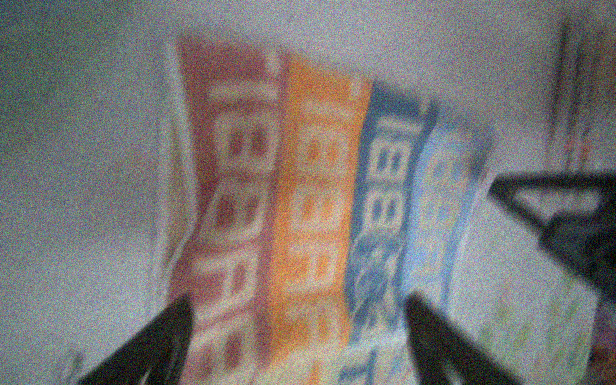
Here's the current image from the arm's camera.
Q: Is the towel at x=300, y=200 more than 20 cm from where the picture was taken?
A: No
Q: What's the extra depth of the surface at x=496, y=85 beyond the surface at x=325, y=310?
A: 6.7 cm
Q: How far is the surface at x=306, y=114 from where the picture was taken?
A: 15.2 cm
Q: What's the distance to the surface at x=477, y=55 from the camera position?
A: 21.8 cm
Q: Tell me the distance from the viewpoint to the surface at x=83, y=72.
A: 11.2 cm
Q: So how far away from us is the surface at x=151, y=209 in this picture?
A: 12.8 cm
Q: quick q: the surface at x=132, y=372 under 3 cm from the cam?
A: No
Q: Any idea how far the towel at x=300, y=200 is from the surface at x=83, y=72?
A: 13.7 cm
